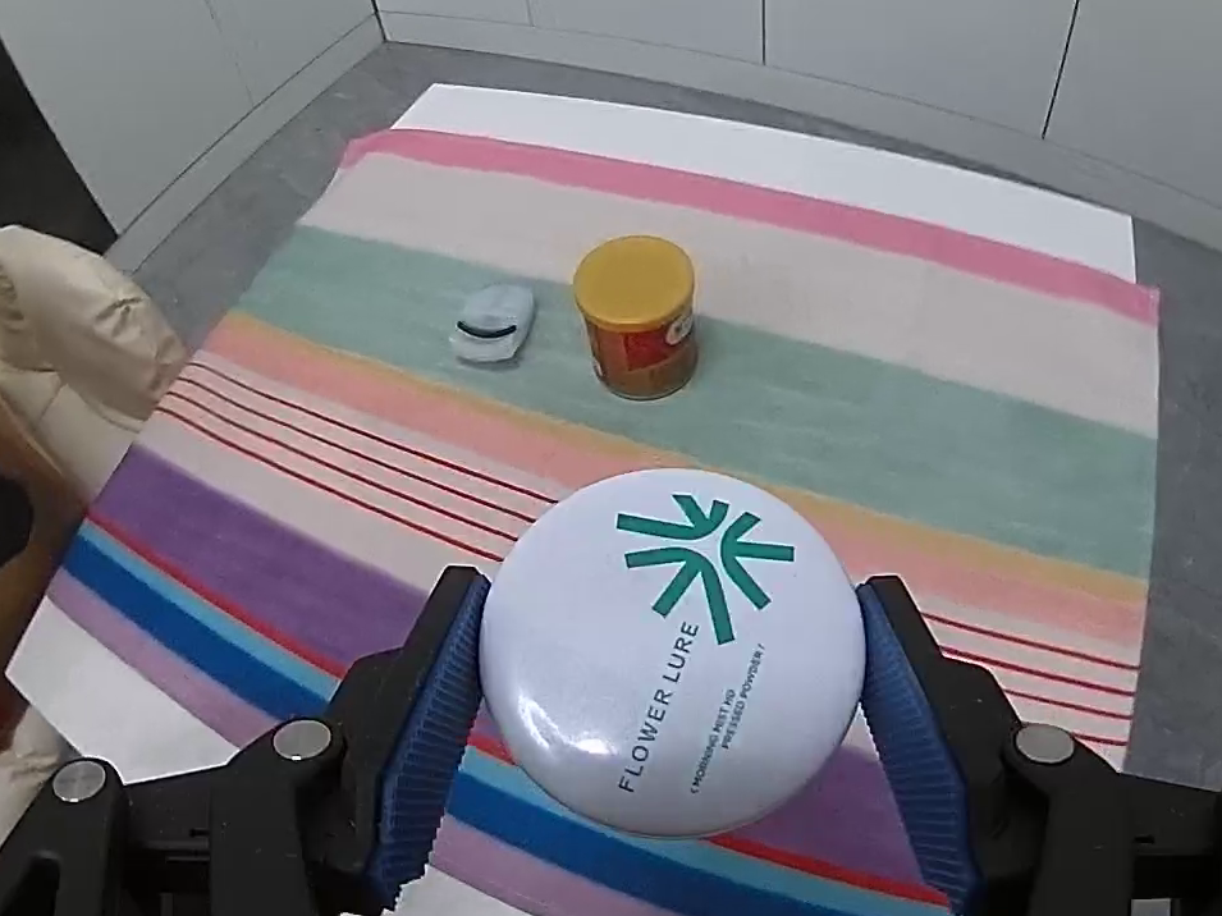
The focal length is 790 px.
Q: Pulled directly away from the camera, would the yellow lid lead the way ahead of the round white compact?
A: yes
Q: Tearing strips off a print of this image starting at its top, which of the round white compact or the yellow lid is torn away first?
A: the yellow lid
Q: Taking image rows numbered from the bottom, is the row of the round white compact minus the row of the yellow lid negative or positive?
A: negative
